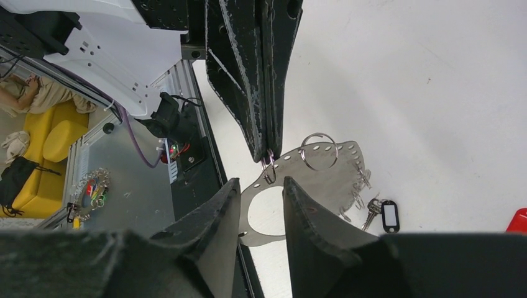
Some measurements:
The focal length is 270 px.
To push the red-tagged key at x=514, y=223 away from the dark-tagged key at x=388, y=207, should I put my hand on the left or right side of the red-tagged key at x=514, y=223, as seen from the camera? Format: JSON Answer: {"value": "left"}
To get the red-tagged key at x=514, y=223 out of the picture by the longest sideways route, do I slide it left or right? Format: JSON Answer: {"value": "left"}
